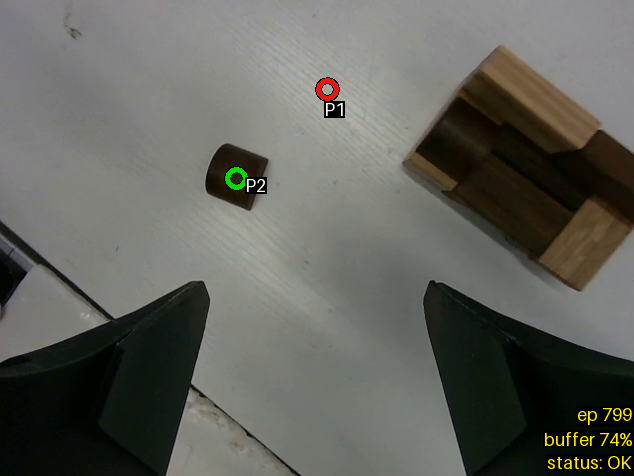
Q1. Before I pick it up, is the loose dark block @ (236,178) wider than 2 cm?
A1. Yep

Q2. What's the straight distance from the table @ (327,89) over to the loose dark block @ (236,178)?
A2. ~7.8 cm

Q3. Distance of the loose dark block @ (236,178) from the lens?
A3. ~23.5 cm

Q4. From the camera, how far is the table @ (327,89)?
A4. ~24.0 cm

